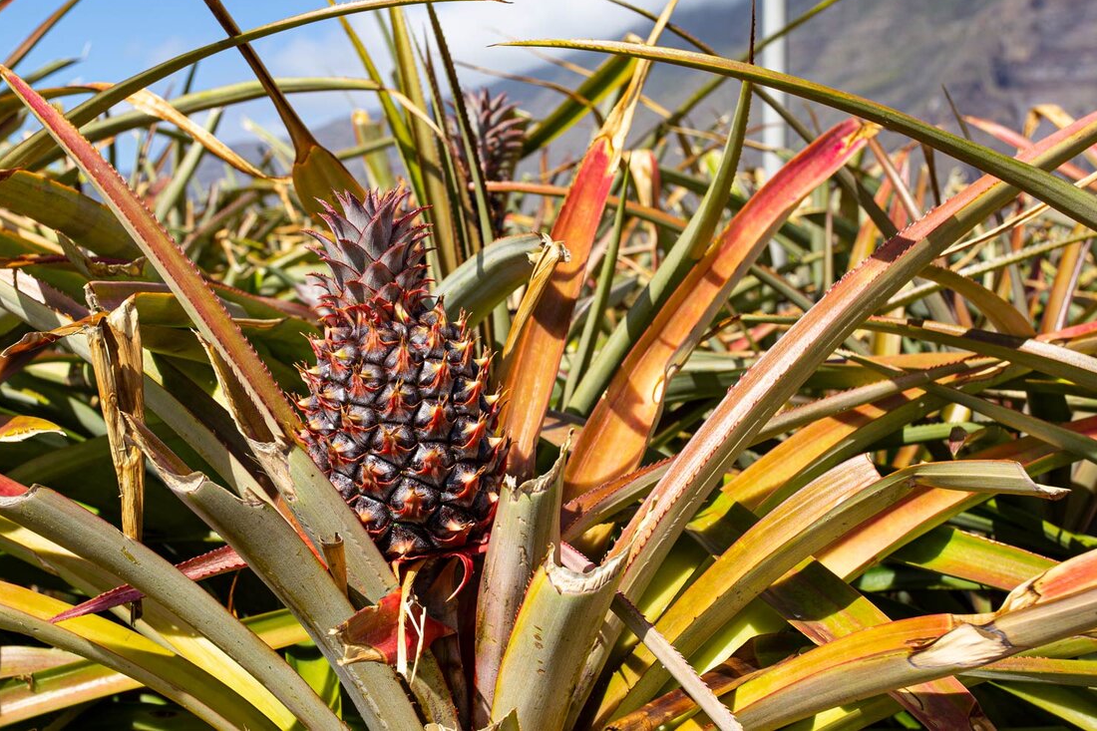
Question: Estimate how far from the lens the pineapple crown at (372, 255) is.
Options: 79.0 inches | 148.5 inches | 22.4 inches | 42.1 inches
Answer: 22.4 inches

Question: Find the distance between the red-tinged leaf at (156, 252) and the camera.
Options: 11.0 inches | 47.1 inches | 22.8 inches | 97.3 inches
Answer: 22.8 inches

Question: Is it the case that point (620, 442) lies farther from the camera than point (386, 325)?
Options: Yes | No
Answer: Yes

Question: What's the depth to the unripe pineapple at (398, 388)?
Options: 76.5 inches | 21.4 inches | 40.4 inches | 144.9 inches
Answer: 21.4 inches

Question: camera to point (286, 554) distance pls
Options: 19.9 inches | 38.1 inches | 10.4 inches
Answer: 19.9 inches

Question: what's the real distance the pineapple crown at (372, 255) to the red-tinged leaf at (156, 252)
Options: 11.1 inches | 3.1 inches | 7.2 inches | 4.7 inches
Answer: 4.7 inches

